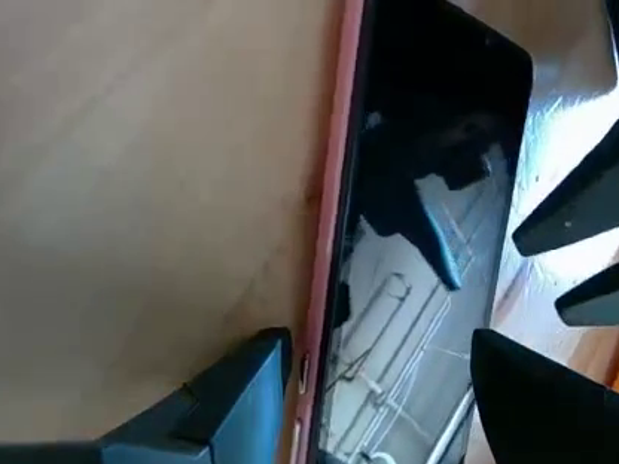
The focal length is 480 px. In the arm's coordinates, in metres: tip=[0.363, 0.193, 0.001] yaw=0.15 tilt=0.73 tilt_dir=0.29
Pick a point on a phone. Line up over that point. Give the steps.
Phone: at (417, 268)
Where the gripper would land: (357, 336)
Error right in the picture ≈ 0.021 m
Error up in the picture ≈ 0.013 m
Picture right, in the arm's axes = (cos(yaw), sin(yaw)) = (cos(0.15), sin(0.15)) = (0.989, 0.149)
Picture up, in the arm's axes = (-sin(yaw), cos(yaw)) = (-0.149, 0.989)
Move = error right * picture right + error up * picture up = 0.021 * (0.989, 0.149) + 0.013 * (-0.149, 0.989) = (0.019, 0.016) m
New position = tip + move = (0.363, 0.193) + (0.019, 0.016) = (0.382, 0.209) m
Distance to move = sqrt(0.019^2 + 0.016^2) = 0.025 m
Lined up already (within 0.02 m)? 0.025 >= 0.02, so no
